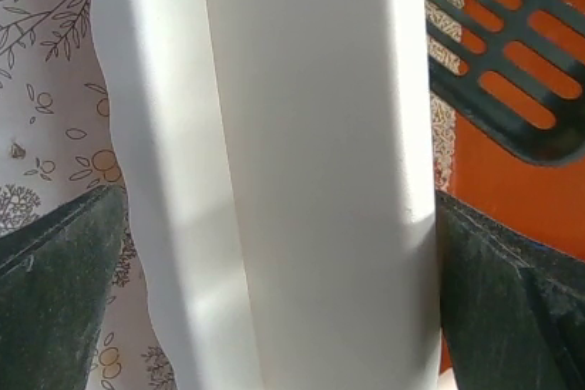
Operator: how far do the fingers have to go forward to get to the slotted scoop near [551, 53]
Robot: 8.1 cm.
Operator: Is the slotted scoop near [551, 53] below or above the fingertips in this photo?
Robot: Above.
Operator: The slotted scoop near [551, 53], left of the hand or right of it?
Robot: Right.
